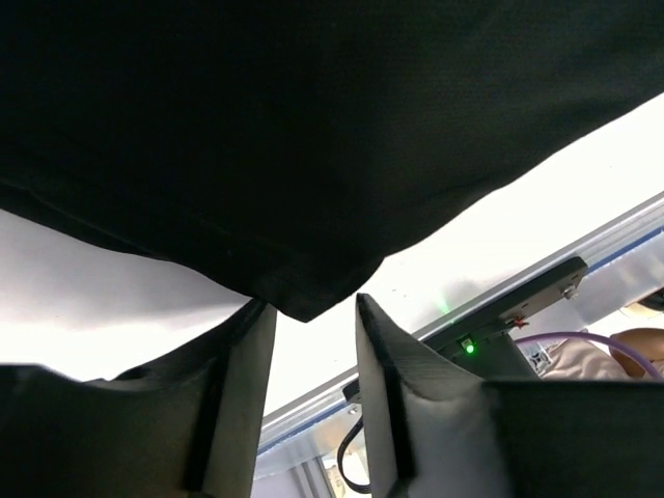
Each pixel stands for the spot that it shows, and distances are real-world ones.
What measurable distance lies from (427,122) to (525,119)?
3.7cm

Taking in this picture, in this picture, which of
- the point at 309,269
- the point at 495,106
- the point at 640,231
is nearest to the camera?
the point at 495,106

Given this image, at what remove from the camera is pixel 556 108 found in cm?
12.2

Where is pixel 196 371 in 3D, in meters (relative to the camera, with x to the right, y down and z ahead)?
(-0.024, 0.022, 0.074)

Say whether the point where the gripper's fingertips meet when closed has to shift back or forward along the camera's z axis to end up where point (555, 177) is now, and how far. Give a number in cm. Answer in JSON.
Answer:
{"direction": "forward", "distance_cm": 2.4}

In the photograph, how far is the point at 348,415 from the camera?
382mm

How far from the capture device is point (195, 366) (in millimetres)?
78

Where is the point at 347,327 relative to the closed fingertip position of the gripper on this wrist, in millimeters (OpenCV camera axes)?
(15, 22, 63)

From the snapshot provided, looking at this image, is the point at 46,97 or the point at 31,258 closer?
the point at 46,97

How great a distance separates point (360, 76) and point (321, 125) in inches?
0.53

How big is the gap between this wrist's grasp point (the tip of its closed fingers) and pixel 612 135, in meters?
0.138

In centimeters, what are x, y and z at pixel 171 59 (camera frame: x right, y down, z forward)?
(-2.7, -3.3, 6.8)

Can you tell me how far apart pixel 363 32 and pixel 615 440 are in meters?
0.075

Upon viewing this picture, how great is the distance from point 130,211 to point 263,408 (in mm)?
70

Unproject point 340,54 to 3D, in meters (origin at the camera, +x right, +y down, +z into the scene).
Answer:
(0.002, -0.039, 0.079)

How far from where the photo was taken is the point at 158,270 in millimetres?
113

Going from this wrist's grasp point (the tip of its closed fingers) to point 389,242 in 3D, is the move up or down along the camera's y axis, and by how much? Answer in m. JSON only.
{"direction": "up", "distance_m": 0.021}

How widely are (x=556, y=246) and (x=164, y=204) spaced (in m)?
0.242

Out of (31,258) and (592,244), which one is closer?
(31,258)

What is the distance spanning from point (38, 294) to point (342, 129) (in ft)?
0.282

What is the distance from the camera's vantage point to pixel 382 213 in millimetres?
125

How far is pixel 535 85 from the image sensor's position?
0.110m

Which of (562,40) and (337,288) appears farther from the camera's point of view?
(337,288)

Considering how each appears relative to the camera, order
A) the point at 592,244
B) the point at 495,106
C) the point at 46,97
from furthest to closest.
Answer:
the point at 592,244
the point at 495,106
the point at 46,97

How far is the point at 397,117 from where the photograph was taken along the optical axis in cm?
9.7

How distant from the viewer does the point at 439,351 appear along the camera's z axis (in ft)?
0.967

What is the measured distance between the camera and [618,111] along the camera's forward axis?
13.3cm
